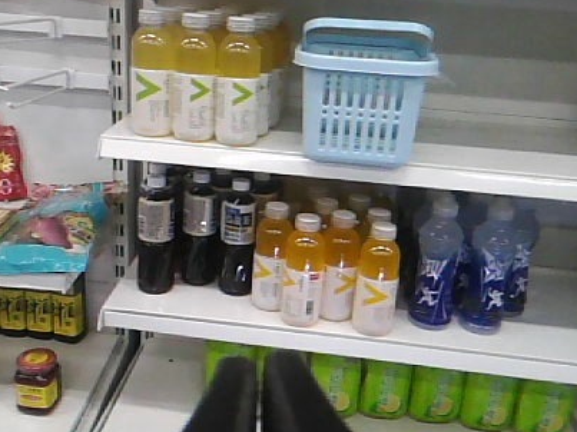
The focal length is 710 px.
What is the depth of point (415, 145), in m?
1.147
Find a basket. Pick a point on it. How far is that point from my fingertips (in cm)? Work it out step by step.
Where the fingertips would meet: pixel (255, 403), depth: about 12.0 cm
Basket: pixel (365, 67), depth: about 93.5 cm
Ahead = object depth - fingertip depth = 93.5 - 12.0 = 81.5 cm
Right of the fingertips: about 14.8 cm
Down from the fingertips: about -24.1 cm
Total distance = sqrt(ahead^2 + right^2 + down^2) = sqrt(81.5^2 + 14.8^2 + (-24.1)^2) = 86.3 cm
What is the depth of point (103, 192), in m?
1.410
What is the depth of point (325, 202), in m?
1.198
